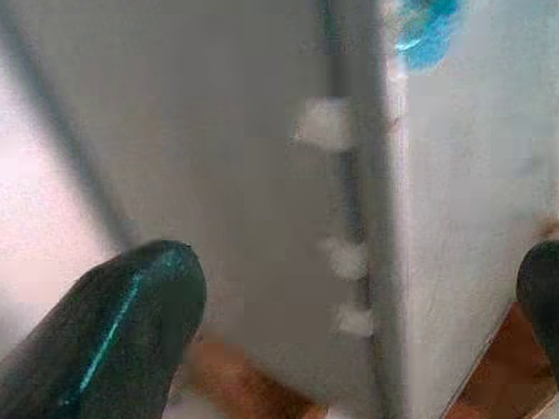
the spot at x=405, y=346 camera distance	45.2 cm
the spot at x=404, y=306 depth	41.6 cm
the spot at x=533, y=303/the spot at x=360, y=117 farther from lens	the spot at x=360, y=117
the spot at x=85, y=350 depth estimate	6.6 cm
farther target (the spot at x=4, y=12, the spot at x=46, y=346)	the spot at x=4, y=12
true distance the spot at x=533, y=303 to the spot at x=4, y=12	62.5 cm
